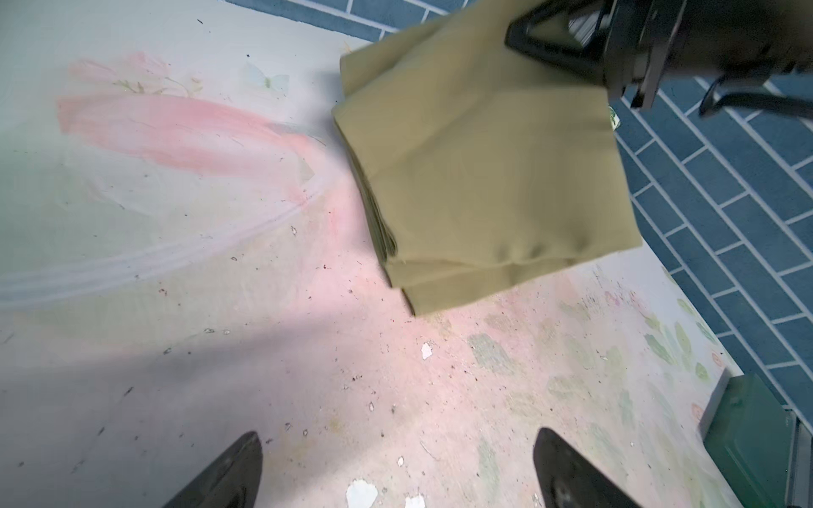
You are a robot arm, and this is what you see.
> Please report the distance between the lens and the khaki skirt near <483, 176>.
0.214 m
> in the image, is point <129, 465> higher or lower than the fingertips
lower
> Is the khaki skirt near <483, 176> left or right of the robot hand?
right
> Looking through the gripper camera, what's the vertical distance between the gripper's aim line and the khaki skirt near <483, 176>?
up 0.048 m
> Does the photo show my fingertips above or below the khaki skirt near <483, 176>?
below
